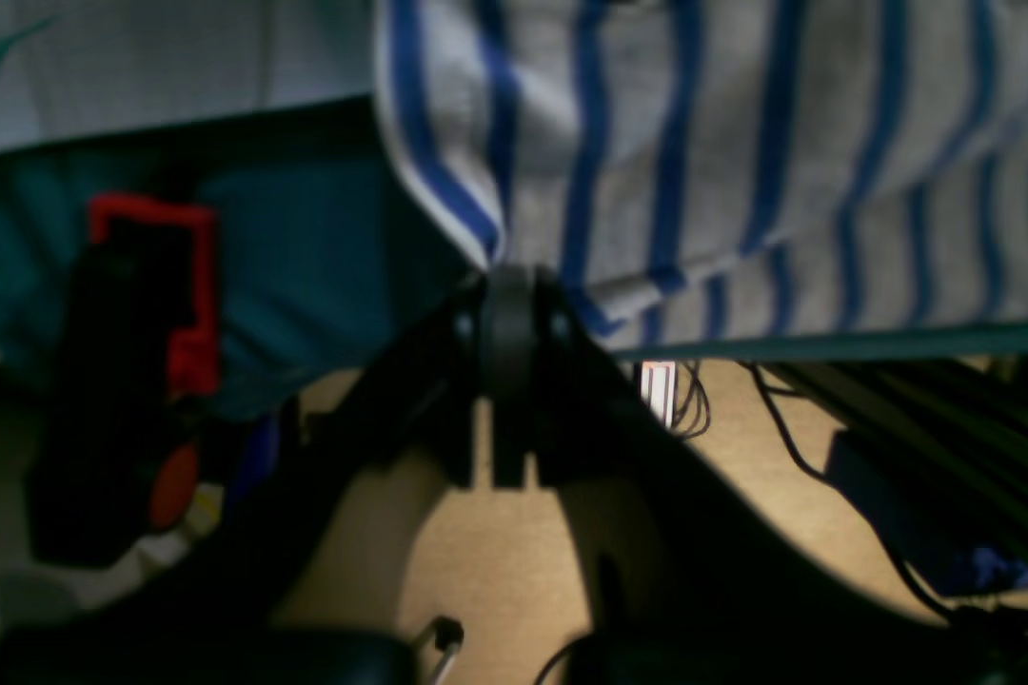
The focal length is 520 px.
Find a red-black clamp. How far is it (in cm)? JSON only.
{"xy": [145, 361], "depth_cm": 13.2}
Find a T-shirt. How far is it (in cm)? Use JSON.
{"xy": [743, 144], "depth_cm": 13.3}
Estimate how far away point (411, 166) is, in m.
0.126
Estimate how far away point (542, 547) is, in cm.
118.8
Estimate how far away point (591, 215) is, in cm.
13.7
